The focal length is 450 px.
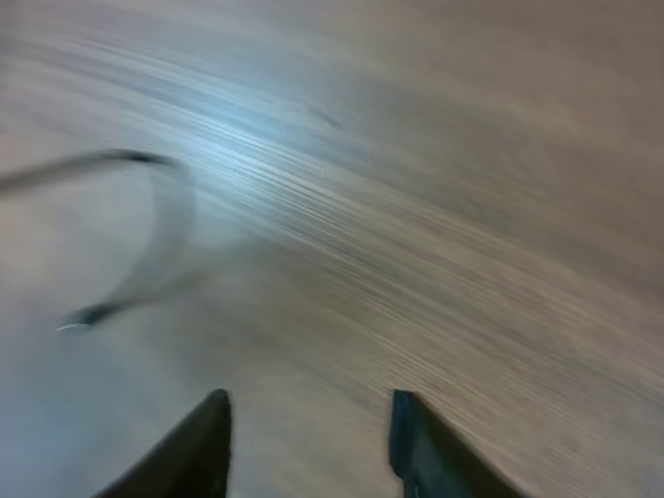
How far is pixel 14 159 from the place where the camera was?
308mm

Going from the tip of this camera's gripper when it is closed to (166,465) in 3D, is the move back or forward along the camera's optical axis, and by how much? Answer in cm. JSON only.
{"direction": "back", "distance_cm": 3.3}

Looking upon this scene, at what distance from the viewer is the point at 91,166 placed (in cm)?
28.5

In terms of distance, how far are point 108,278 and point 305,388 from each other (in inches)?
5.50

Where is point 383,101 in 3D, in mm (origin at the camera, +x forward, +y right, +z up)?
(232, 27, 76)

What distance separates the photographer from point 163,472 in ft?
0.196

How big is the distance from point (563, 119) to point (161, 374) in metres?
0.240

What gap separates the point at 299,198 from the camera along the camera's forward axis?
237mm

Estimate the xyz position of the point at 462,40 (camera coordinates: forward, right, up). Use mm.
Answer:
(225, 65, 104)

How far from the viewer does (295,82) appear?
250mm

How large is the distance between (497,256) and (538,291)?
2.3 cm

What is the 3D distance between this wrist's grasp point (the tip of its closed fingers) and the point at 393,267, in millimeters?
129

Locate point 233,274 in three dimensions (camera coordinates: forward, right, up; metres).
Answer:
(0.242, -0.054, -0.014)

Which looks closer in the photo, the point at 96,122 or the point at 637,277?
the point at 637,277

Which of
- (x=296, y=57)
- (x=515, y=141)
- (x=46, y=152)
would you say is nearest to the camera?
(x=515, y=141)

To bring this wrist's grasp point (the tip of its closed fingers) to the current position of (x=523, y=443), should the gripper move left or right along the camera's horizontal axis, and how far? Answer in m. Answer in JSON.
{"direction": "right", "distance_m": 0.083}

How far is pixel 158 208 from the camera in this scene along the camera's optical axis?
26.4cm

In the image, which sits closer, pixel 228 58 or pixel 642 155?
pixel 642 155

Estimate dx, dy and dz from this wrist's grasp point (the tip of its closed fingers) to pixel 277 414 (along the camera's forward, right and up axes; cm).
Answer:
(12.7, -2.4, -4.8)

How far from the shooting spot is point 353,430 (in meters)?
0.210

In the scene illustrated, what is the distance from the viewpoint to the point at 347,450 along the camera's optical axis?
209 mm

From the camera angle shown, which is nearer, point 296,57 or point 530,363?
point 530,363

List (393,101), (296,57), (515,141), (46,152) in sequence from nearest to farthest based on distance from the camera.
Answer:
(515,141), (393,101), (296,57), (46,152)

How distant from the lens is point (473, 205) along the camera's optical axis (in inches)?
8.29

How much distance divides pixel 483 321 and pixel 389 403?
0.186ft

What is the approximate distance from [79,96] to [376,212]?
0.741ft

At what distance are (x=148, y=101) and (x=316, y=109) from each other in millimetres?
115
